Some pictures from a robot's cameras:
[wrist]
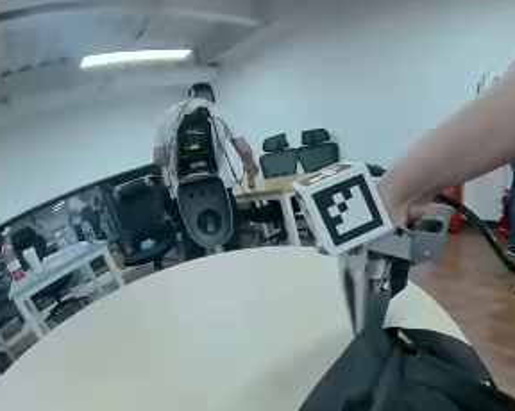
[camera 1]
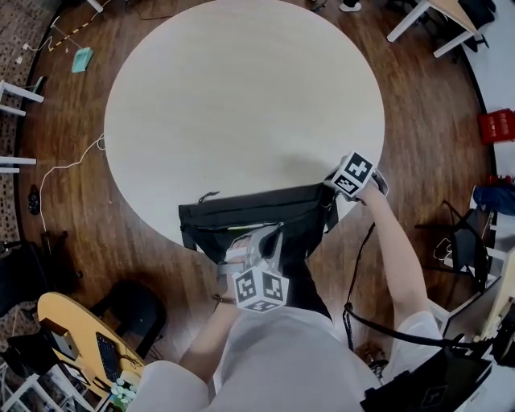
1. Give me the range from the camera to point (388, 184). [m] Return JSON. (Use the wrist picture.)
{"result_m": 0.24}
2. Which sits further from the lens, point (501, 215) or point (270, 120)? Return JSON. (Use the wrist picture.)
{"result": "point (270, 120)"}
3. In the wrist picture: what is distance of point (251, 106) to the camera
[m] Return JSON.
{"result_m": 3.98}
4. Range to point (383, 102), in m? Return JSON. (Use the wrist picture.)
{"result_m": 2.63}
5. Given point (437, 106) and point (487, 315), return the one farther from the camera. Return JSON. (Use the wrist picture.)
{"result": "point (437, 106)"}
